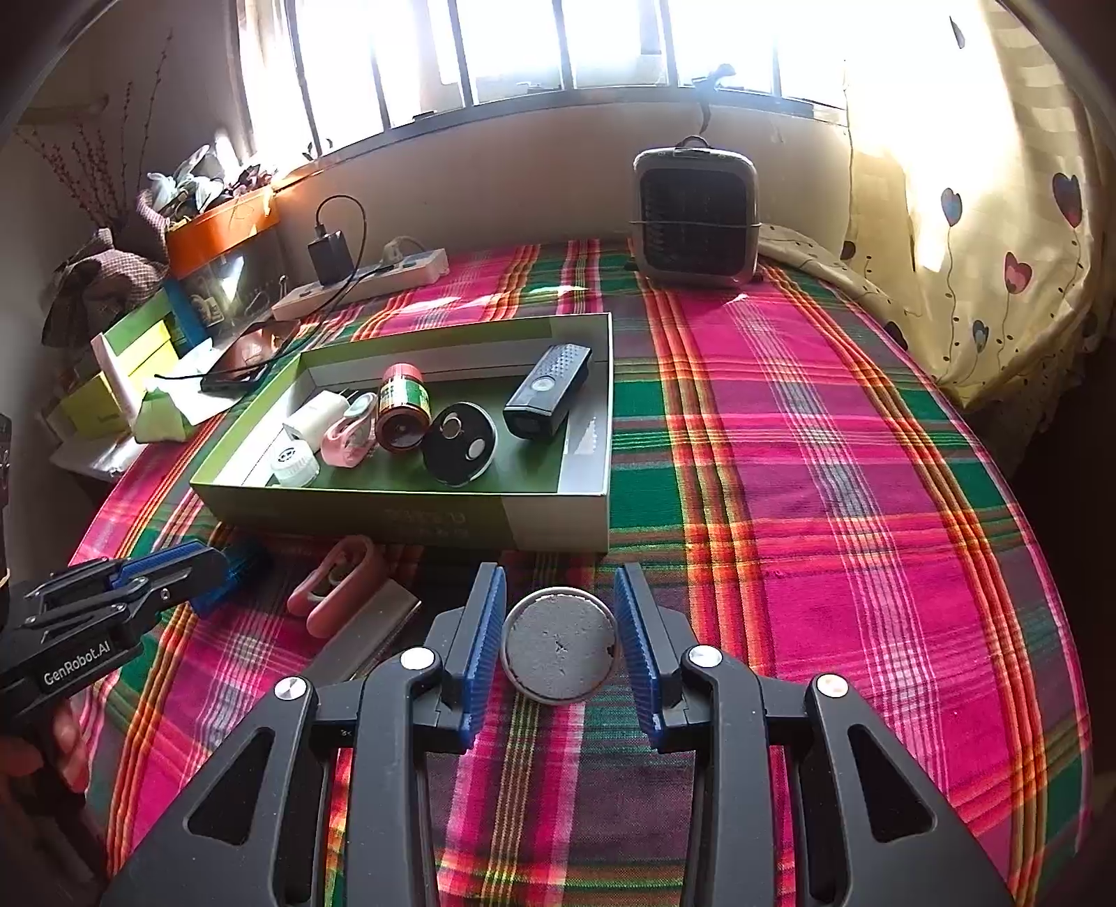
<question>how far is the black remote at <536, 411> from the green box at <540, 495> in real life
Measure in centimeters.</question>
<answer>6.7 centimeters.</answer>
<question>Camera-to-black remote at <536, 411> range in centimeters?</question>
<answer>20.7 centimeters.</answer>
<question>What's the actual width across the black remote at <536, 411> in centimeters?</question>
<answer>2.9 centimeters.</answer>
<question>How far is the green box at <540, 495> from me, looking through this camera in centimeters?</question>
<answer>15.1 centimeters.</answer>
